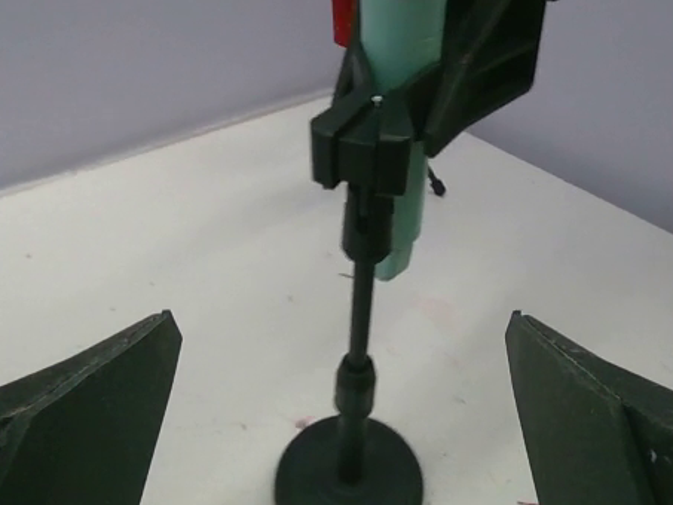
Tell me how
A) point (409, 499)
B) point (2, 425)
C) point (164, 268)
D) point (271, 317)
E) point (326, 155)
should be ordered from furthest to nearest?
point (164, 268) → point (271, 317) → point (409, 499) → point (326, 155) → point (2, 425)

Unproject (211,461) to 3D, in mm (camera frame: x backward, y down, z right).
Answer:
(-451, 161, -96)

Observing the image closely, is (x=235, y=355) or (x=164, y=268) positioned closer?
(x=235, y=355)

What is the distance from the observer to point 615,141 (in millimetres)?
805

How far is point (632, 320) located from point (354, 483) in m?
0.38

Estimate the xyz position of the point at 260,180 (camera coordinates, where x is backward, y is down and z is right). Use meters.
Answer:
(-0.769, -0.094, -0.098)

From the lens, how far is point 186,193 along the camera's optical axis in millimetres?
733

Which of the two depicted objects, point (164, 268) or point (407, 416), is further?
point (164, 268)

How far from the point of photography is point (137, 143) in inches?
32.05

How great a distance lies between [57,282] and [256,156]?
326mm

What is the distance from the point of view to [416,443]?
47.6cm

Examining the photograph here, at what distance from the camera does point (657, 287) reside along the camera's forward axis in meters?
0.66

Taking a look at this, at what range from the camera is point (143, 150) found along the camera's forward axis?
2.646 feet

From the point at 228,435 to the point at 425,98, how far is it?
333mm

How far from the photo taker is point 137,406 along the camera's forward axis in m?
0.13

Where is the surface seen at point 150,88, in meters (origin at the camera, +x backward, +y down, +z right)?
(-0.788, -0.219, -0.247)

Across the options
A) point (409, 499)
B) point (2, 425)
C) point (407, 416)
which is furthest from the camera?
point (407, 416)

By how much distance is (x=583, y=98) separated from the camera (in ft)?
2.67

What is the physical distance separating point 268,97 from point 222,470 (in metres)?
0.65

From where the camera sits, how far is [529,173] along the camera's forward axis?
850mm

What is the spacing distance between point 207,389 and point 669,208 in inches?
26.28

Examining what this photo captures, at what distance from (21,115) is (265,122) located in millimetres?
336

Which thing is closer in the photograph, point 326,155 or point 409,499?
point 326,155
